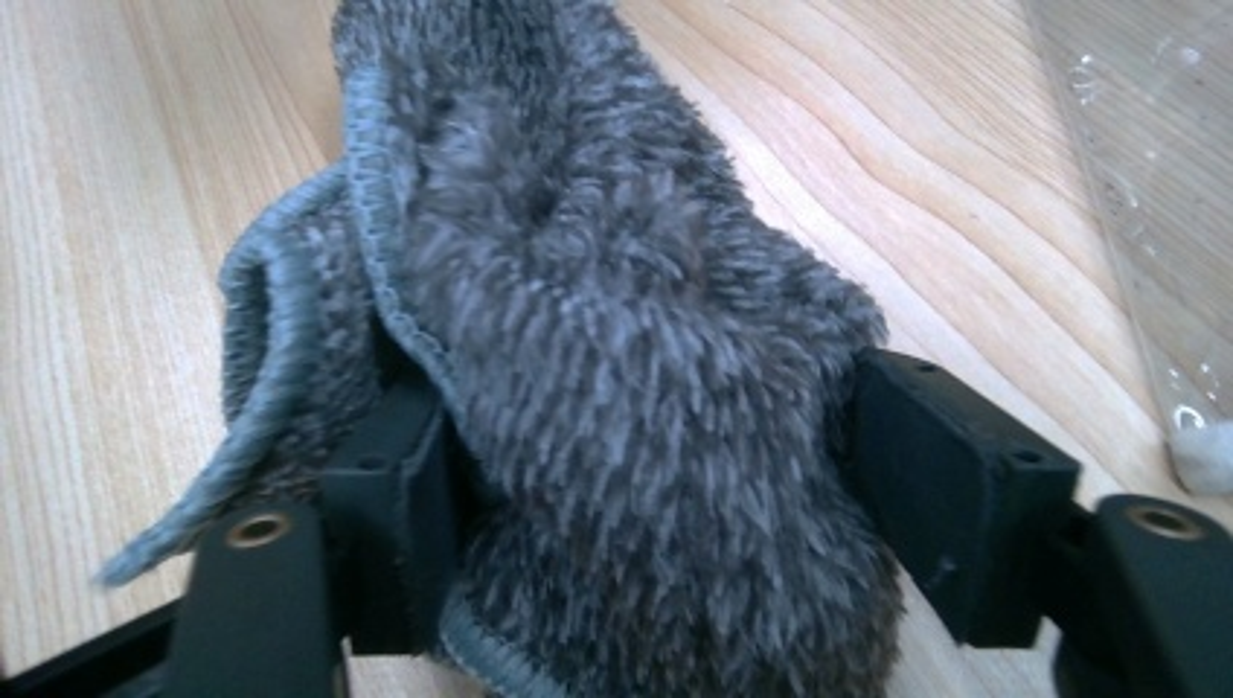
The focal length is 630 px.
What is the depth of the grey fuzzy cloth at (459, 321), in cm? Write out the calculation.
Real size ≈ 9.2 cm
Opposite edges: (231, 257), (839, 428)
Apparent size = √((839 - 231)² + (428 - 257)²) = 632 px
Depth = focal length × real size / apparent size = 630 × 9.2 / 632 = 9.2 cm
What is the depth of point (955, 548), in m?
0.068
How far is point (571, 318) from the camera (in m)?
0.074
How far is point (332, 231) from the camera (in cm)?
9.1
